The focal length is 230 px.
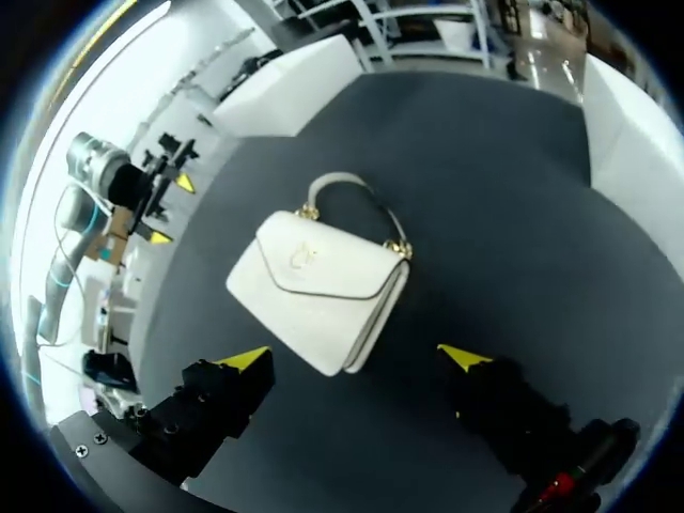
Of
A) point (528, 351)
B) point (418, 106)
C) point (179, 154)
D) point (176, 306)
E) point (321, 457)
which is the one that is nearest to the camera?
point (528, 351)

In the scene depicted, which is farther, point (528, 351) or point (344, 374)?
point (344, 374)

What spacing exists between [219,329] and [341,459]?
0.945 feet

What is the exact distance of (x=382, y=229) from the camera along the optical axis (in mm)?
280

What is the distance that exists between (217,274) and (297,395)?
28.5 centimetres

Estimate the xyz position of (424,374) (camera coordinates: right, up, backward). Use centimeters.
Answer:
(7.3, -11.2, -20.5)

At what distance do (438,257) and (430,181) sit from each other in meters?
0.110

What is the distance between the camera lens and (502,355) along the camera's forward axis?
0.179 metres

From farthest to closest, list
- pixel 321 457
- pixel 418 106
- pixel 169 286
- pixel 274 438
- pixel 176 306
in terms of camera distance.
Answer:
1. pixel 169 286
2. pixel 176 306
3. pixel 418 106
4. pixel 274 438
5. pixel 321 457

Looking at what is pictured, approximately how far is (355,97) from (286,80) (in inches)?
6.51

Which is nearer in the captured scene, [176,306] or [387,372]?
[387,372]

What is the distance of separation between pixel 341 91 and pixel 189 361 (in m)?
0.735

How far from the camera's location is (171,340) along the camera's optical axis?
40.6 cm

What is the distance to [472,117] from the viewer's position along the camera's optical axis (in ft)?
0.937

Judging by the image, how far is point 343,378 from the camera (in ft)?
0.768

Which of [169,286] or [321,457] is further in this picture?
[169,286]

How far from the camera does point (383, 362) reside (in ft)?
0.739

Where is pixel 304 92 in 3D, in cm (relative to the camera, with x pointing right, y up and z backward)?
(-11.3, 39.8, -40.2)

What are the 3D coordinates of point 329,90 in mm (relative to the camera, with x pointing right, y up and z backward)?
(-59, 440, -444)

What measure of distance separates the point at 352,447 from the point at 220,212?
538 mm

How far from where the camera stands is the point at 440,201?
261 millimetres

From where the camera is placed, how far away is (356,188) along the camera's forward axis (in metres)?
0.320

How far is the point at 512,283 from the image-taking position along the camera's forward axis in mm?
197
